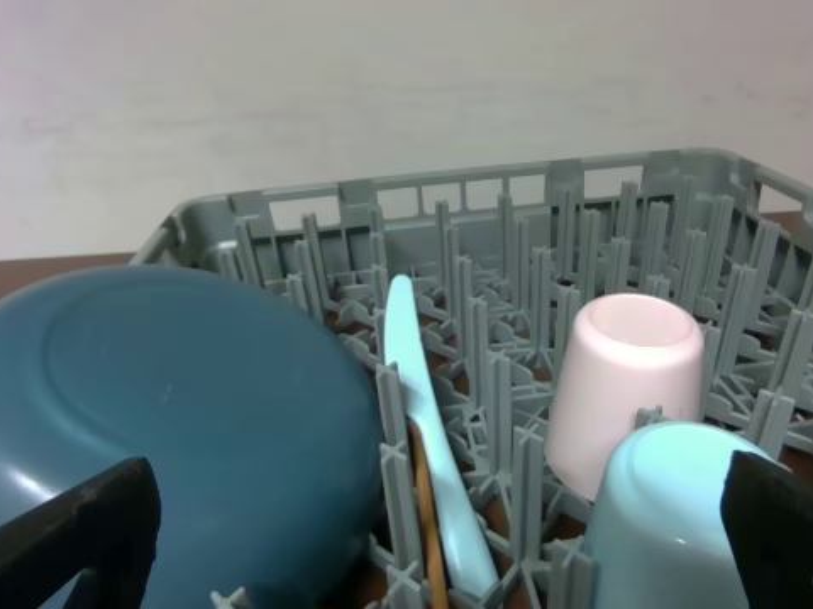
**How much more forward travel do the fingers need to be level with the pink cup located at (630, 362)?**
12.8 centimeters

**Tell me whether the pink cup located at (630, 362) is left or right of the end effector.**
right

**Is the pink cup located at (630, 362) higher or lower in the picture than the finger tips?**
higher

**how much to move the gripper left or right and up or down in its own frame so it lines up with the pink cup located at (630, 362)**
7.8 centimeters right, 4.8 centimeters down

